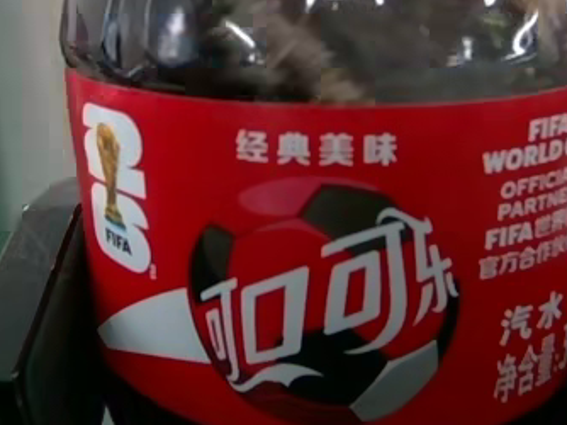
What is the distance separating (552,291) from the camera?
0.215 feet

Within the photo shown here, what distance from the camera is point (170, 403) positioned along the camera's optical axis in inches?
2.71

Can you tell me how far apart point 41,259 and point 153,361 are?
1.6 centimetres

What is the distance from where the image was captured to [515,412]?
68mm

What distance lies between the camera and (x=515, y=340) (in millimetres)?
65

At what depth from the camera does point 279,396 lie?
2.54 inches

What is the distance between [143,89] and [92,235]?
0.060 ft

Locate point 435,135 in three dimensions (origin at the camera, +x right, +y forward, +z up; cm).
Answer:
(1.3, 5.6, 0.6)

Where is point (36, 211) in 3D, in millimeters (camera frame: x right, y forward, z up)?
(-28, 76, 0)

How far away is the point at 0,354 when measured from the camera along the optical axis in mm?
61

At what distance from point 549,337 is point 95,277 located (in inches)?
1.82

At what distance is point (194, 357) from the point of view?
6.5 cm

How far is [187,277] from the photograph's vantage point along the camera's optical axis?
0.205 ft

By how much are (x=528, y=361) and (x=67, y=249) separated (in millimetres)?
48

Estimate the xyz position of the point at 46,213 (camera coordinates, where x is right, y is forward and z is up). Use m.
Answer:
(-0.027, 0.075, 0.000)

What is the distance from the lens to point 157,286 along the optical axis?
0.064m

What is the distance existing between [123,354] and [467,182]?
0.039 meters
